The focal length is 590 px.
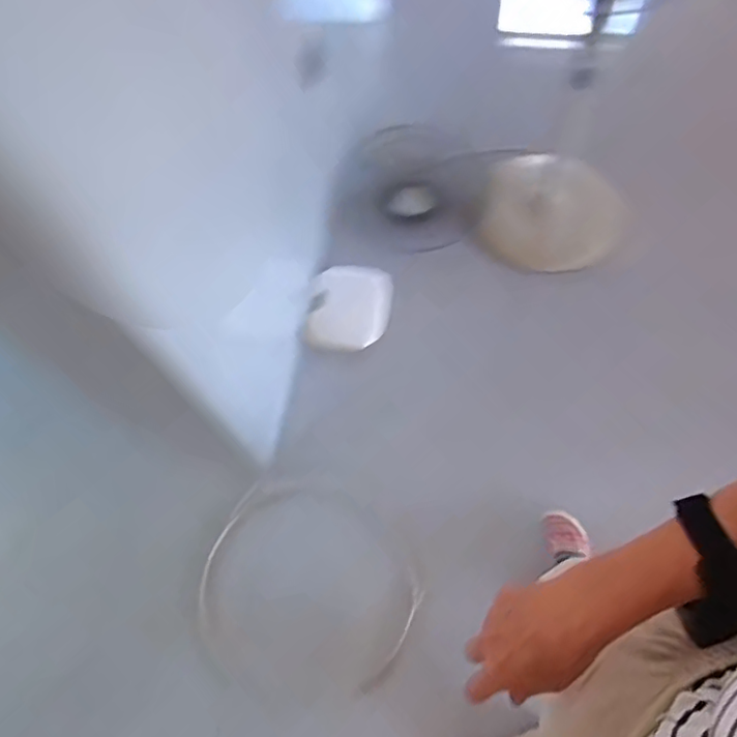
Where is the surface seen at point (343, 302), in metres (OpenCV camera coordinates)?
(-0.066, -0.172, 1.542)

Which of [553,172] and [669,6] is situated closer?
[669,6]

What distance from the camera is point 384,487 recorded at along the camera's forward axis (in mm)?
1432

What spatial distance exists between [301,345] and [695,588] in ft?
4.152

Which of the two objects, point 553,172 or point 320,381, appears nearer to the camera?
point 320,381

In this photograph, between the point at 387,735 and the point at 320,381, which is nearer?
the point at 387,735

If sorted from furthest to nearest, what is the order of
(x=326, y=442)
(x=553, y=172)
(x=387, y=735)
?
1. (x=553, y=172)
2. (x=326, y=442)
3. (x=387, y=735)

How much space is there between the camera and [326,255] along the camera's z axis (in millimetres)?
1716

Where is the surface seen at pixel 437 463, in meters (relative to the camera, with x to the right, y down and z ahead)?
(0.164, 0.225, 1.398)

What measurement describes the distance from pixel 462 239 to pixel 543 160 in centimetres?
31.3

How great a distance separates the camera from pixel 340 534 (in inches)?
55.87

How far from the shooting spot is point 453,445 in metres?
1.439

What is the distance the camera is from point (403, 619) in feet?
4.401

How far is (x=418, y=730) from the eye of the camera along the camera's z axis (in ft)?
4.109

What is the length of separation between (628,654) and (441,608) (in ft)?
3.124

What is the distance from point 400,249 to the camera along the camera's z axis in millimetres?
1762

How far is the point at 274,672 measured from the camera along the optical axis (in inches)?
51.53

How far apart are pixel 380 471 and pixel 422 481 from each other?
0.355 ft

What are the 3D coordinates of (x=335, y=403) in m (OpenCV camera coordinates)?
(-0.083, 0.088, 1.493)

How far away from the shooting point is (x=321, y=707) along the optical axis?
1.282 metres

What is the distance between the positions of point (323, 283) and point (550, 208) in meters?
0.712

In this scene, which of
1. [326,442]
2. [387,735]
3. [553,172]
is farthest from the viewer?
[553,172]

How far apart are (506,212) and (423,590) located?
109.2 cm
